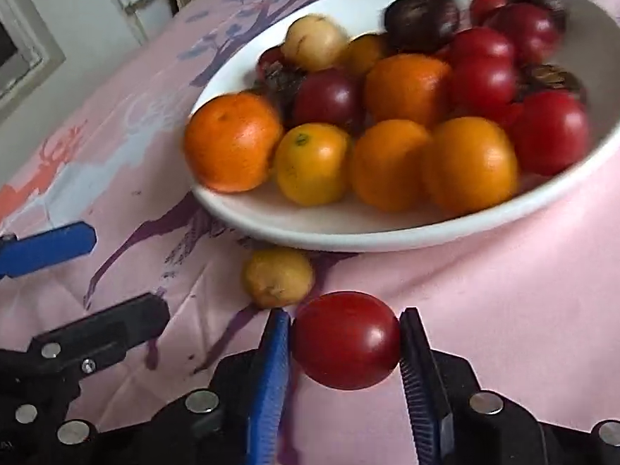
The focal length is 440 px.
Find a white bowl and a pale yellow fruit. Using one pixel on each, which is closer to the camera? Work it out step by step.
White bowl: at (599, 50), depth ≈ 19.8 cm
Pale yellow fruit: at (278, 276), depth ≈ 16.6 cm
Depths: 16.6 < 19.8
Closer to the camera: pale yellow fruit
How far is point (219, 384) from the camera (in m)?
0.087
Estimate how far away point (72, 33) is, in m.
1.113
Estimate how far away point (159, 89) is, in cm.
39.2
